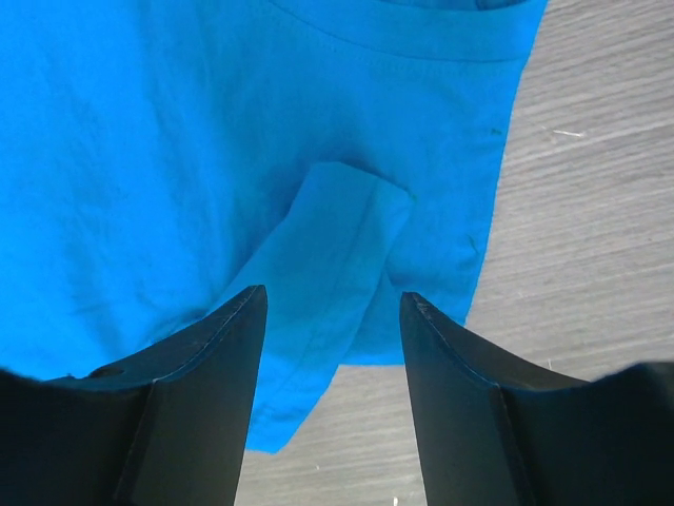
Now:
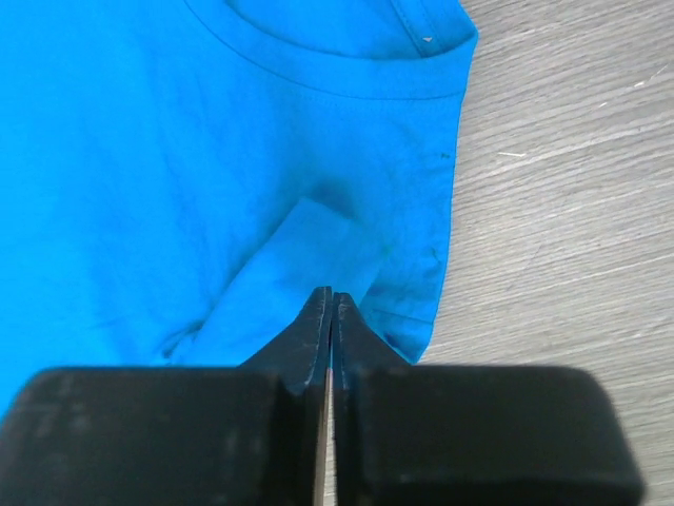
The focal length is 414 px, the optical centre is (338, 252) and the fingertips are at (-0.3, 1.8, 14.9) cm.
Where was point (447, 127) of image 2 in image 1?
[502, 96]
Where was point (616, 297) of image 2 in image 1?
[660, 295]
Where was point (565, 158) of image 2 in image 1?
[627, 141]
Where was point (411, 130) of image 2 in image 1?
[460, 98]
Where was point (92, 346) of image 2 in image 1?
[70, 332]
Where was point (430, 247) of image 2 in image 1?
[467, 235]
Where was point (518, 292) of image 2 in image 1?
[556, 287]
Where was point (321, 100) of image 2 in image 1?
[356, 56]
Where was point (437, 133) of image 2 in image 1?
[490, 103]
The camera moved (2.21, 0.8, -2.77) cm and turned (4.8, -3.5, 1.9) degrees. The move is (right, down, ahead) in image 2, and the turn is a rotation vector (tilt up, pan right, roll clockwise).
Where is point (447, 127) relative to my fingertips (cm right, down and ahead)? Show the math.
Same point in image 1: (502, 96)
Lens distortion: small
Corrected for the turn = (502, 96) rotated by (-4.8, 3.5, -1.9) degrees = (522, 125)
Parallax in x = 522 − 447 = 75 px
Pixels from centre = 522 − 338 = 184 px
Depth = (focal length × move right − pixels from centre × move ahead) ÷ parallax = (414 × 2.21 − 184 × (-2.77)) ÷ 75 = (914.94 − (-509.68)) ÷ 75 = 1424.62 ÷ 75 = 19.0 cm
Right of the camera = (x − centre x) × depth ÷ focal length = (447 − 338) × 19.0 ÷ 414 = 5.0 cm
Down from the camera = (y − centre y) × depth ÷ focal length = (127 − 252) × 19.0 ÷ 414 = -5.7 cm
From the fingertips = (right, down, depth) − fingertips = (5.0, -5.7, 19.0) − (-0.3, 1.8, 14.9) = (5.3, -7.5, 4.1) cm
Between the fingers? no
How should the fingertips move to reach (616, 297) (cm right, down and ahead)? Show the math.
Same point in image 1: (660, 295)
Lens distortion: small
Corrected for the turn = (660, 295) rotated by (-4.8, 3.5, -1.9) degrees = (709, 322)
Parallax in x = 709 − 616 = 93 px
Pixels from centre = 709 − 338 = 371 px
Depth = (focal length × move right − pixels from centre × move ahead) ÷ parallax = (414 × 2.21 − 371 × (-2.77)) ÷ 93 = (914.94 − (-1027.67)) ÷ 93 = 1942.61 ÷ 93 = 20.9 cm
Right of the camera ≈ 14.2 cm
Down from the camera ≈ 2.3 cm
From the fingertips = (right, down, depth) − fingertips = (14.2, 2.3, 20.9) − (-0.3, 1.8, 14.9) = (14.5, 0.5, 6.0) cm
Between the fingers? no
